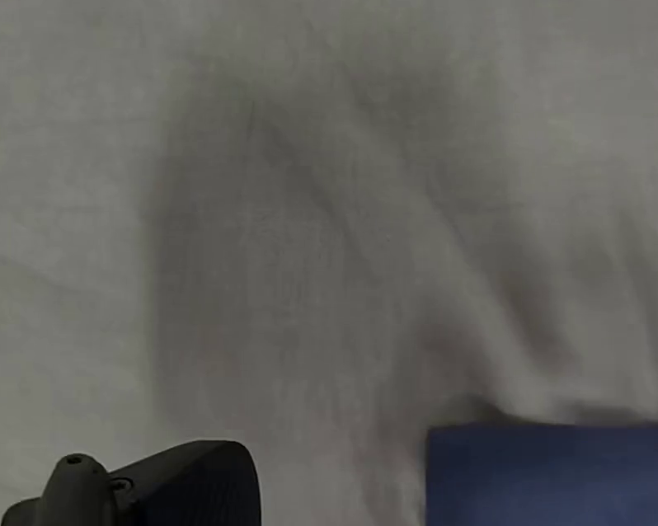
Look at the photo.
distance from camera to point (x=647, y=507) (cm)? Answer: 11.1 cm.
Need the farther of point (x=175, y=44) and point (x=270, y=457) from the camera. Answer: Point (x=175, y=44).
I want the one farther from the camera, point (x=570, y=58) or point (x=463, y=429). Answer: Point (x=570, y=58).
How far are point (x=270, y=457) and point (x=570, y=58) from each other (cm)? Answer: 17.5 cm.
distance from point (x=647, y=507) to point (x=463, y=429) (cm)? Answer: 6.6 cm.
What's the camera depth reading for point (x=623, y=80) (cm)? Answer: 14.5 cm.
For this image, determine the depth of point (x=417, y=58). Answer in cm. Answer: 16.0 cm.
